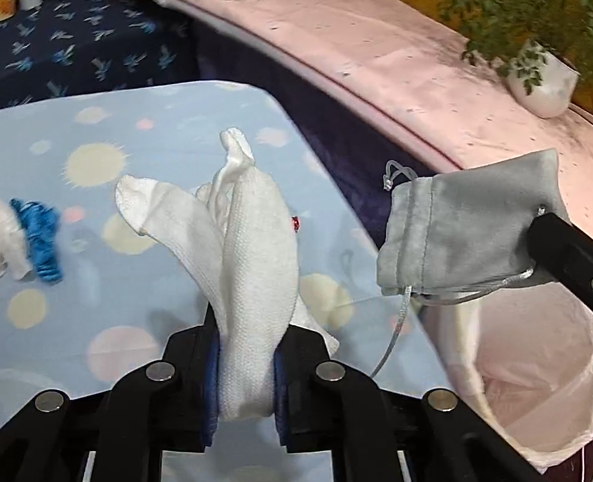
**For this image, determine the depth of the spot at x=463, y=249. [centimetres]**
Roughly 15.5 cm

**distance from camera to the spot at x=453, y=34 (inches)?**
Roughly 33.1 in

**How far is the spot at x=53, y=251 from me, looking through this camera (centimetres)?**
Roughly 23.5 cm

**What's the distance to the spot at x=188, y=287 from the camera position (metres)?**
Roughly 0.265 m

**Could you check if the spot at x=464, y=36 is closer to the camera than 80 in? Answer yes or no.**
Yes

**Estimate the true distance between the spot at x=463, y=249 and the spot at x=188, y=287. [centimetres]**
Roughly 19.4 cm

